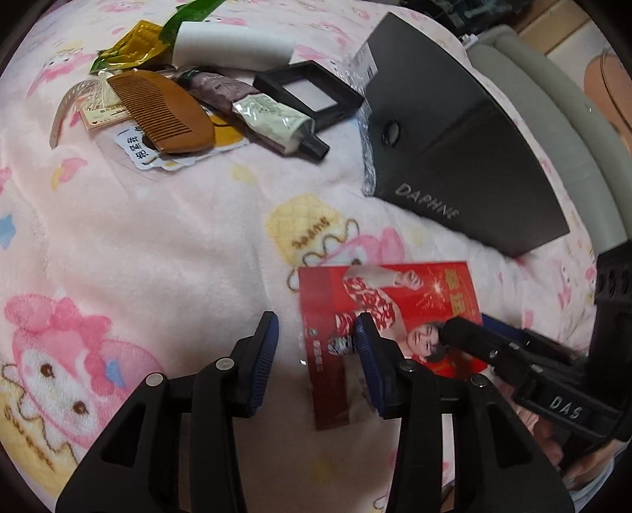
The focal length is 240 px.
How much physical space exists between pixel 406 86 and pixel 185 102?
0.510 ft

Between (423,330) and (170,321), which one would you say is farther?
(423,330)

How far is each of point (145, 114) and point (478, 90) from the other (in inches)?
7.11

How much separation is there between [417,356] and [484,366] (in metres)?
0.07

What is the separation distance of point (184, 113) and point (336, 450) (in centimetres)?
19.5

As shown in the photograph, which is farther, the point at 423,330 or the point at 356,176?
the point at 356,176

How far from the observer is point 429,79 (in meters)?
0.12

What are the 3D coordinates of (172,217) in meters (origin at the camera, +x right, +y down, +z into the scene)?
(-0.062, -0.017, 0.092)

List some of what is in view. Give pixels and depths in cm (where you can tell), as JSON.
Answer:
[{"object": "dark DAPHNE box", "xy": [454, 130], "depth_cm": 10.3}, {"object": "black compact", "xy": [308, 95], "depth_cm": 16.8}, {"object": "wooden comb", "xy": [162, 111], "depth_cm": 9.9}, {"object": "gold packet", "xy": [130, 47]}, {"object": "white tube", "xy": [233, 47]}, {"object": "grey cushion", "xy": [553, 118]}]

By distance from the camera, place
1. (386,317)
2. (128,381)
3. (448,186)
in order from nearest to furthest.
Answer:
(128,381) → (386,317) → (448,186)

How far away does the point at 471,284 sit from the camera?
15.6 centimetres

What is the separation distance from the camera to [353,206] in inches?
5.61

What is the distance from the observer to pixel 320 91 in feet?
0.57

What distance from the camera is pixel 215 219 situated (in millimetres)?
101

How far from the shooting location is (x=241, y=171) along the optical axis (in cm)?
11.9

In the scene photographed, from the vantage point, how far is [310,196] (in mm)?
131

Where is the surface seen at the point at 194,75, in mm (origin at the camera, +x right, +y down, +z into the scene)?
(-84, -127, 118)

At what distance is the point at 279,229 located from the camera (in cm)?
11.4
